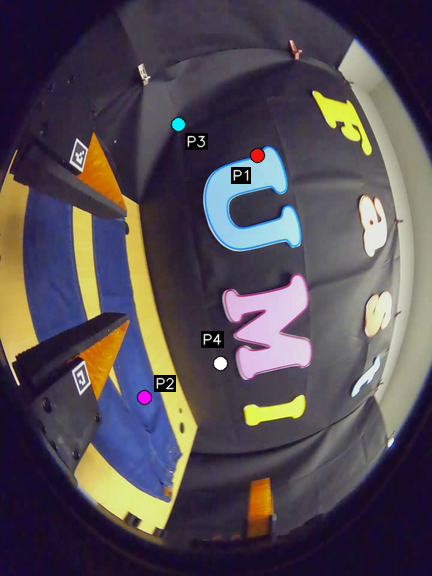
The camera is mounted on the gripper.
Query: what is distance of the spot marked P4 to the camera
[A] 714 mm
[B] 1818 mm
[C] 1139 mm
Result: [A] 714 mm
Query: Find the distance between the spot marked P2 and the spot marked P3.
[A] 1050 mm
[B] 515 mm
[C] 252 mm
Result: [A] 1050 mm
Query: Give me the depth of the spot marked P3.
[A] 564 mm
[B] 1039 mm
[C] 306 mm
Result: [A] 564 mm
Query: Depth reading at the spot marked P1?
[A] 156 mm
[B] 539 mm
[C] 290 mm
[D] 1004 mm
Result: [B] 539 mm
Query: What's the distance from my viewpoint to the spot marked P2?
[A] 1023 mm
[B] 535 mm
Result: [B] 535 mm
